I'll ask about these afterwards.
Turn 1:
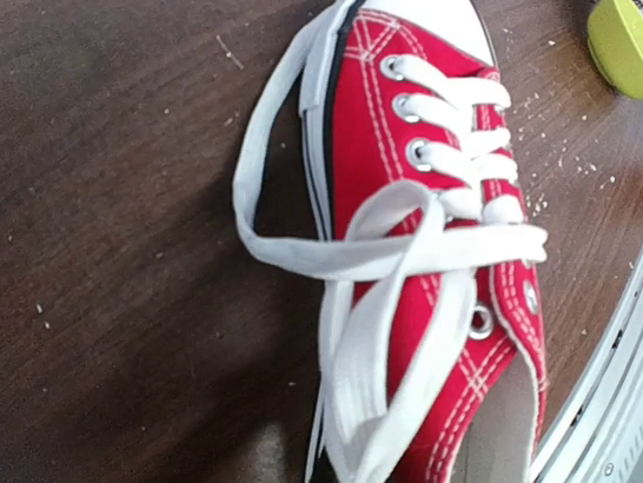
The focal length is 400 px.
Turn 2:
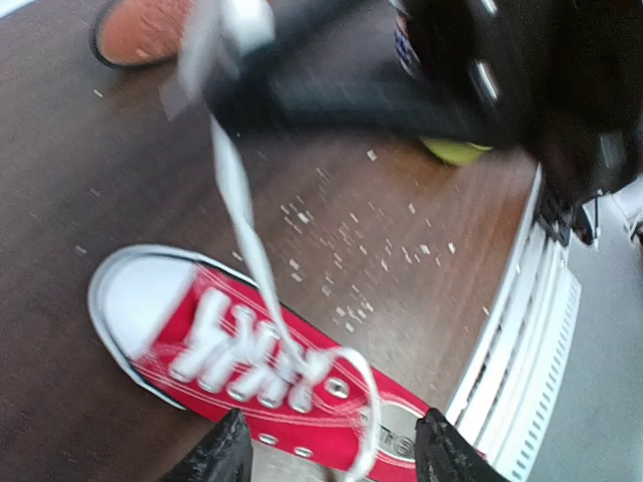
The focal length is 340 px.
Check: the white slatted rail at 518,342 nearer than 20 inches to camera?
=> yep
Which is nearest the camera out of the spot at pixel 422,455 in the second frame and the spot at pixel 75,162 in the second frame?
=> spot at pixel 422,455 in the second frame
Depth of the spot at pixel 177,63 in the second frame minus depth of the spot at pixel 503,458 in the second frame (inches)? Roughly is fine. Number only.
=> 2
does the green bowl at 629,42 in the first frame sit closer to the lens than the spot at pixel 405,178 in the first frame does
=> nope
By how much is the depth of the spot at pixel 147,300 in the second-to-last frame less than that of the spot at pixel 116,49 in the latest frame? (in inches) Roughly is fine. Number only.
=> 4
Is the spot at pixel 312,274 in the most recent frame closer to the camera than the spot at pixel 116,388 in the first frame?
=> nope
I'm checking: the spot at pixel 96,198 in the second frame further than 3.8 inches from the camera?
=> yep
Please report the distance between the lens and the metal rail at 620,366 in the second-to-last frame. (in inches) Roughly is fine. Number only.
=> 9
